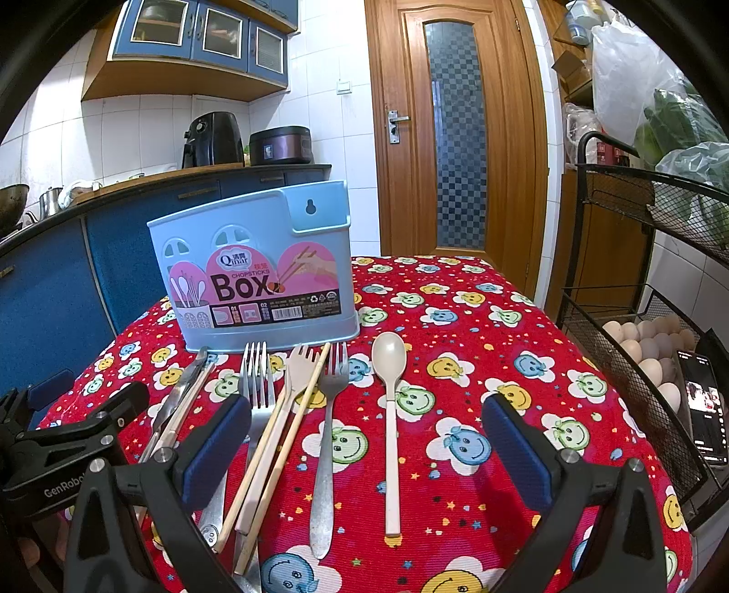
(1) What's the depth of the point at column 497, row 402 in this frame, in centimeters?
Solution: 9.6 cm from the camera.
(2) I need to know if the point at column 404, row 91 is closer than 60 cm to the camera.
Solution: No
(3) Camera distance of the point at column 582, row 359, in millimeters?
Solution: Roughly 195 mm from the viewpoint.
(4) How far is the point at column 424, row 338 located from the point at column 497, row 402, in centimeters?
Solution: Close to 16.0 cm.
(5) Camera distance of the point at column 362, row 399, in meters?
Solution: 0.192 m.
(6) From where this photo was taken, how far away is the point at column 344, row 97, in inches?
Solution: 45.2 in.
